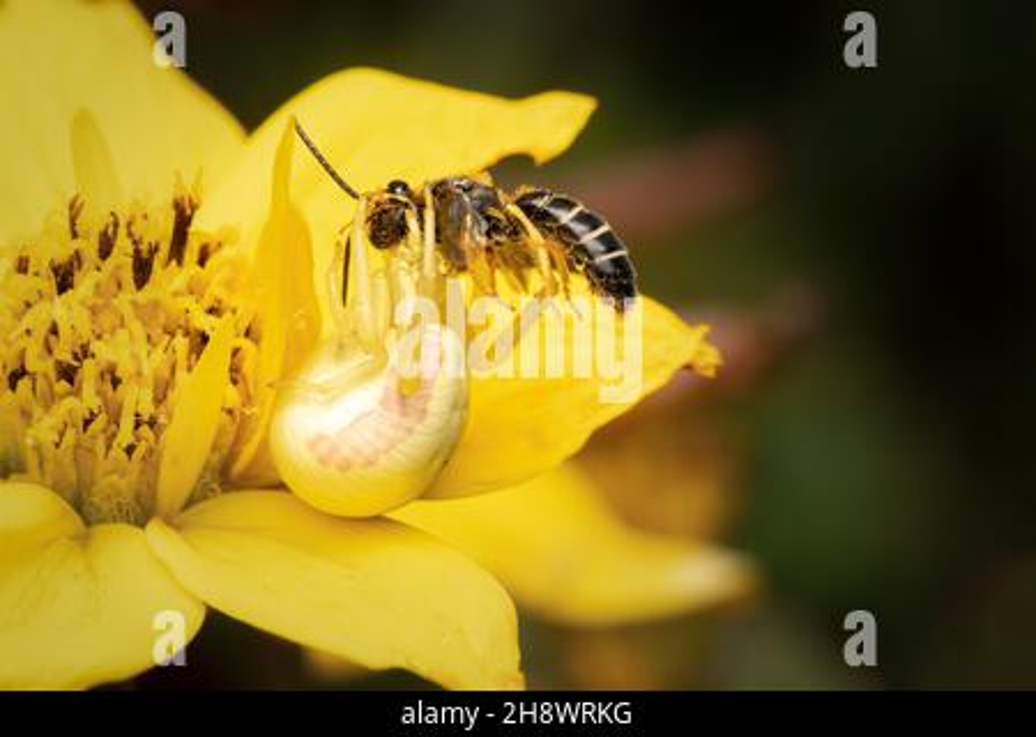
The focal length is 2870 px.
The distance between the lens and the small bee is 0.08 m.
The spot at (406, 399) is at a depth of 0.08 m.
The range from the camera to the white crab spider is 0.08 m.
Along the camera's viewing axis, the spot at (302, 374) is 0.08 m out.
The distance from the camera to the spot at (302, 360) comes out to 0.08 m.
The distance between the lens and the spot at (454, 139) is 0.09 m.
